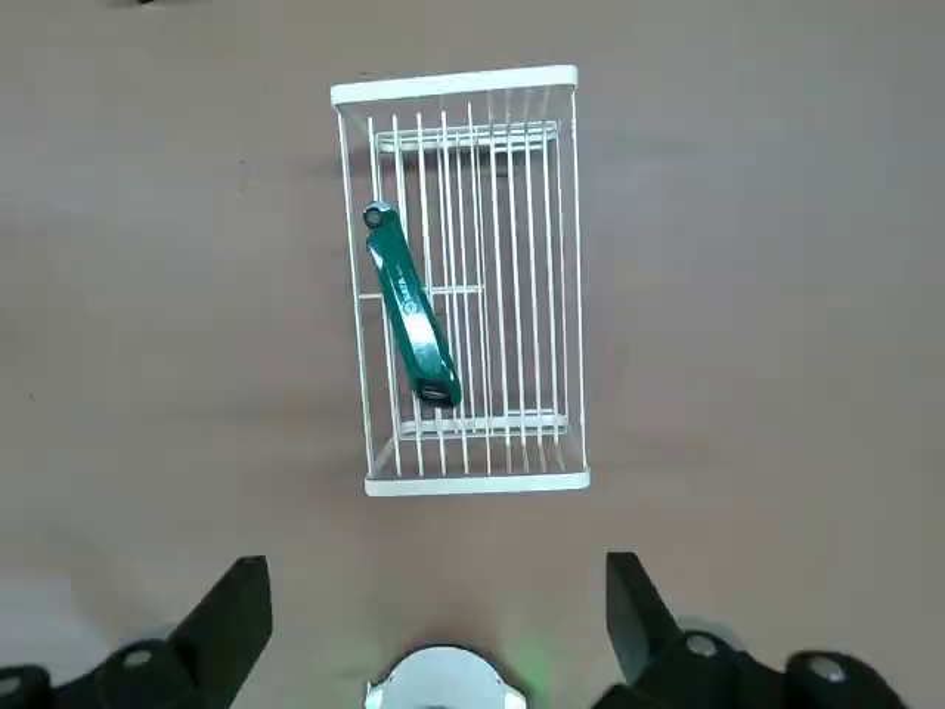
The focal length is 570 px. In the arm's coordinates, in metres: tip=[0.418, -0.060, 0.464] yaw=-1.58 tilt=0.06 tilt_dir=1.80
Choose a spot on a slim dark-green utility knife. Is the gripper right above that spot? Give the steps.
Slim dark-green utility knife: at (421, 343)
Going straight down, the gripper lands at: (491, 353)
Offset right in the image ≈ -0.047 m
Offset up in the image ≈ 0.029 m
Image right, in the arm's axes = (cos(yaw), sin(yaw)) = (cos(-1.58), sin(-1.58)) = (-0.009, -1.000)
Image up, in the arm's axes = (-sin(yaw), cos(yaw)) = (1.000, -0.009)
Move = offset right × image right + offset up × image up = -0.047 × (-0.009, -1.000) + 0.029 × (1.000, -0.009) = (0.029, 0.047) m
Goal = tip + move = (0.418, -0.060) + (0.029, 0.047) = (0.447, -0.013) m
Length of the move = √(0.029² + 0.047²) = 0.055 m
Lined up (within 0.02 m)? 0.055 ≥ 0.02, so no
